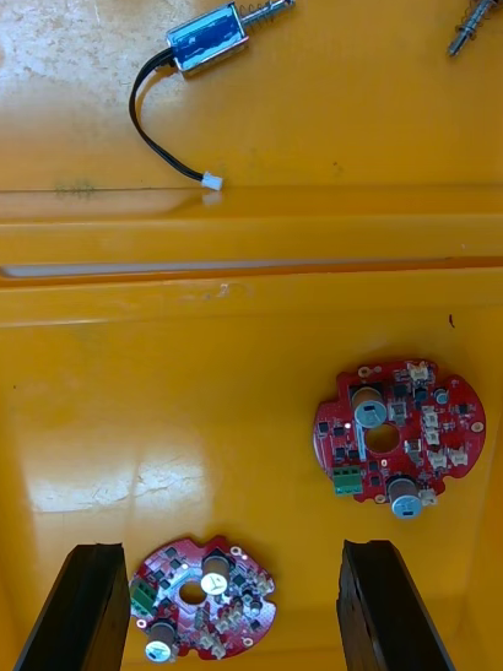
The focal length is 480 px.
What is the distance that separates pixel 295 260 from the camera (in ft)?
0.557

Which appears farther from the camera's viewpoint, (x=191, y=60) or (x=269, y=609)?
(x=269, y=609)

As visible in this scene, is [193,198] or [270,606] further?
[270,606]

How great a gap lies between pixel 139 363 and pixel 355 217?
0.137 m

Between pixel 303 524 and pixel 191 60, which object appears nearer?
pixel 191 60

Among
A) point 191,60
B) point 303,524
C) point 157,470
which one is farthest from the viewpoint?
point 303,524

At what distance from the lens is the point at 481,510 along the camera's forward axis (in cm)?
30.0

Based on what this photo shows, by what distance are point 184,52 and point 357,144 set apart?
84 mm

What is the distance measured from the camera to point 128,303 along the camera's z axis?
170mm

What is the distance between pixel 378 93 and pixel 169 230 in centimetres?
11.9

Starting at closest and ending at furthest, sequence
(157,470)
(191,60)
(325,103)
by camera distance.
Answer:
(191,60)
(325,103)
(157,470)

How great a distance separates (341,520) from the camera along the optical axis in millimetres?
297

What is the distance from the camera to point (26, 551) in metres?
0.292

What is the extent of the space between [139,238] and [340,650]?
32.6 centimetres

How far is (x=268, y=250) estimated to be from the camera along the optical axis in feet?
0.547

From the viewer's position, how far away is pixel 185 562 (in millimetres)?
293

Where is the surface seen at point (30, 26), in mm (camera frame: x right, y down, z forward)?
(-90, -126, 190)

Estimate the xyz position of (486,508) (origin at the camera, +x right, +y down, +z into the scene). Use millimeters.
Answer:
(143, 105, 297)

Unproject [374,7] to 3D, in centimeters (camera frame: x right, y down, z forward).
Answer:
(5.1, -13.6, 19.8)

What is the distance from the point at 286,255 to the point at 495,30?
14.2 cm

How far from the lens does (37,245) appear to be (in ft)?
0.522

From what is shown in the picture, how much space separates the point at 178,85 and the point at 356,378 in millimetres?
163

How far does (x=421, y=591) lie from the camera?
32.5cm
